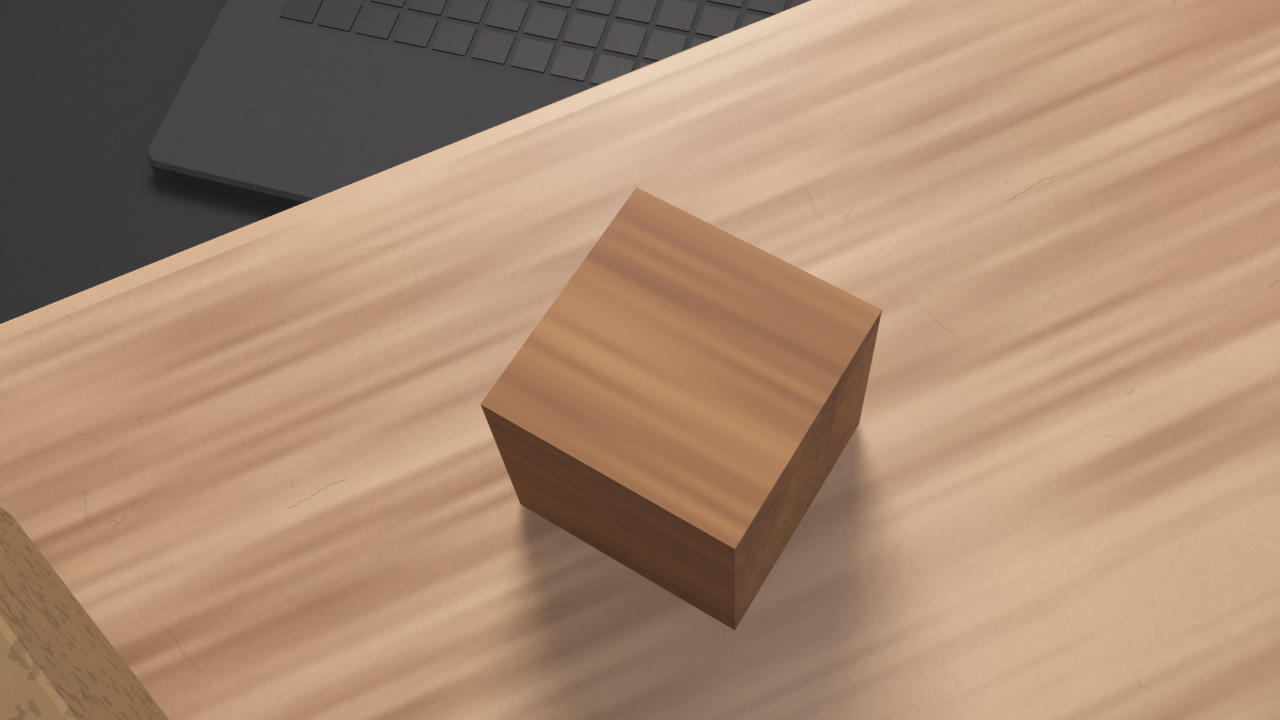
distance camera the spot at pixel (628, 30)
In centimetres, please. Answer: 64.2 centimeters
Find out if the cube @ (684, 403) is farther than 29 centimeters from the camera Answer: No
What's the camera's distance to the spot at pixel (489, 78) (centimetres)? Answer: 63.6 centimeters
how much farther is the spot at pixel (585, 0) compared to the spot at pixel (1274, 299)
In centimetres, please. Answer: 41.3 centimeters
